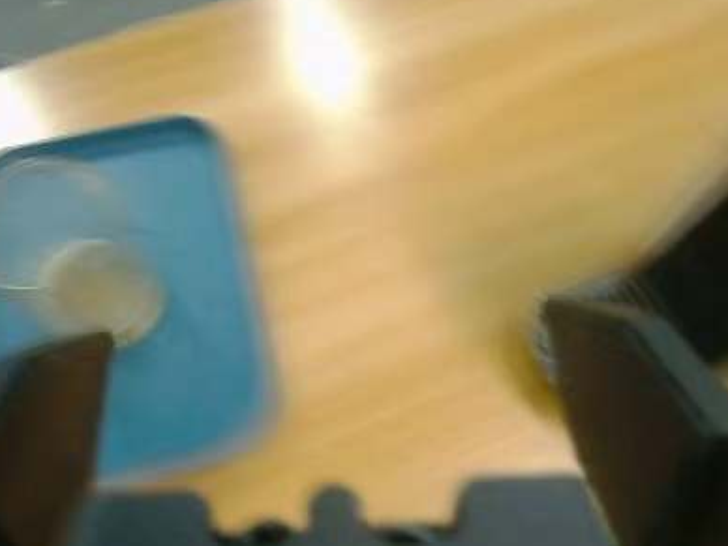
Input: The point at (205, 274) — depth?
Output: about 33.7 centimeters
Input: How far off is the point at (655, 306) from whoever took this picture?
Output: about 31.7 centimeters
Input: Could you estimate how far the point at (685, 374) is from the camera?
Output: about 8.3 centimeters
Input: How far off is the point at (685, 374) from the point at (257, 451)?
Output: about 24.5 centimeters
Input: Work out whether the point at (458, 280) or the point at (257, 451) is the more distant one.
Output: the point at (458, 280)
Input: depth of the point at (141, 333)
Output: about 31.6 centimeters
